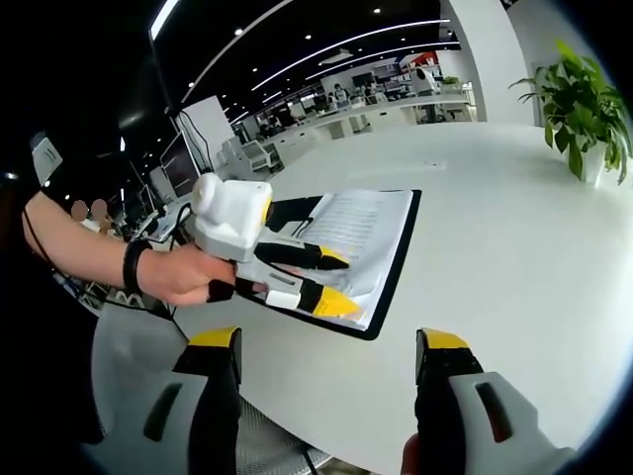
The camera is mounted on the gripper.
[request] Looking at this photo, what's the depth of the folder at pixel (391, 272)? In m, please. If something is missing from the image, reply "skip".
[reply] 0.266
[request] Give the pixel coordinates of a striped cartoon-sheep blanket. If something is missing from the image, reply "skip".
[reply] skip
